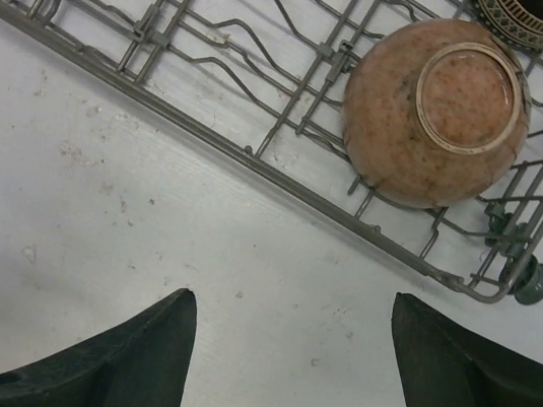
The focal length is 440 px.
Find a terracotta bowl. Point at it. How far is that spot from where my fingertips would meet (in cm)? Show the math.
Where the fingertips would meet: pixel (292, 297), depth ≈ 14.9 cm
Terracotta bowl: pixel (437, 98), depth ≈ 26.2 cm
Forward = object depth - fingertip depth = 26.2 - 14.9 = 11.3 cm
Right of the fingertips ≈ 8.4 cm
Down from the fingertips ≈ -10.4 cm
Total distance = √(forward² + right² + down²) = √(11.3² + 8.4² + (-10.4)²) = 17.5 cm
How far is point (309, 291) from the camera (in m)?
0.339
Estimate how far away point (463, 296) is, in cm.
35.1
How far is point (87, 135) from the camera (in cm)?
31.6
